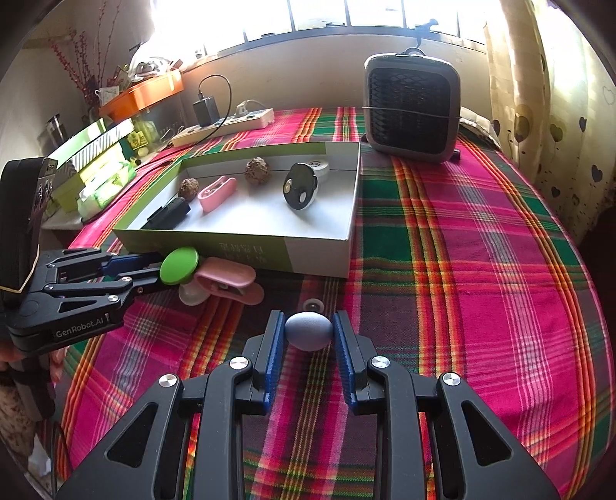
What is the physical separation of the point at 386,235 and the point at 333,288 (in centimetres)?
6.3

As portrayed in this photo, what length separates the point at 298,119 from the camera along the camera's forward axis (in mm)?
432

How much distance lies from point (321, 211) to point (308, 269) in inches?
2.74

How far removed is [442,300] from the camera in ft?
0.441

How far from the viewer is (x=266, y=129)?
0.416 meters

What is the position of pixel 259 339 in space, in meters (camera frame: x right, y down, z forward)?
(-0.020, 0.034, 0.094)

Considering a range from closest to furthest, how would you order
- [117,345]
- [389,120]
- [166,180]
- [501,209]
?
[117,345] → [501,209] → [389,120] → [166,180]

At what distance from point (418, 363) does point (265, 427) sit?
9.0 cm

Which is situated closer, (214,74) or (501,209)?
(501,209)

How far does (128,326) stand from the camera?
15.3 centimetres

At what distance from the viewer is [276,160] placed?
25.6cm

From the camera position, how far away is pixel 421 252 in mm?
162

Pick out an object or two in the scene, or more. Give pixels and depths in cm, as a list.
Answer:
- grey-blue egg (308, 335): 11.3 cm

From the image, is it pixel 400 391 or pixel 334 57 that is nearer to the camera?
pixel 400 391

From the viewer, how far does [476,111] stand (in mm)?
406

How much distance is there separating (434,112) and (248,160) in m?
0.224

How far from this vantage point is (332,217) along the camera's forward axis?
0.648ft

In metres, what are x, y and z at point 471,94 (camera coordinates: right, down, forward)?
(0.416, -0.414, 0.377)
